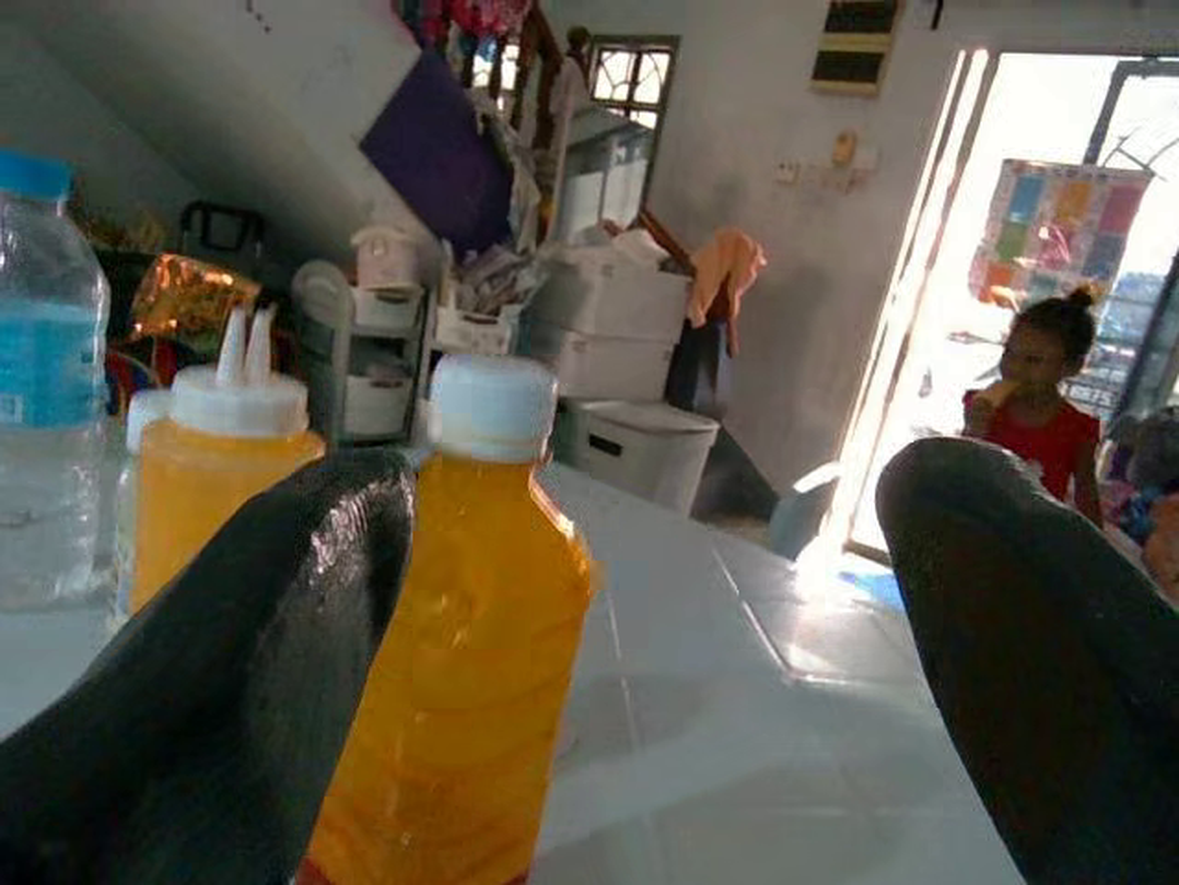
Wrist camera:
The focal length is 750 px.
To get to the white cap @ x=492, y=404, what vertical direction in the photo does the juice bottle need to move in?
Up
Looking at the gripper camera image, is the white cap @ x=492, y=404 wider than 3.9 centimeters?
No
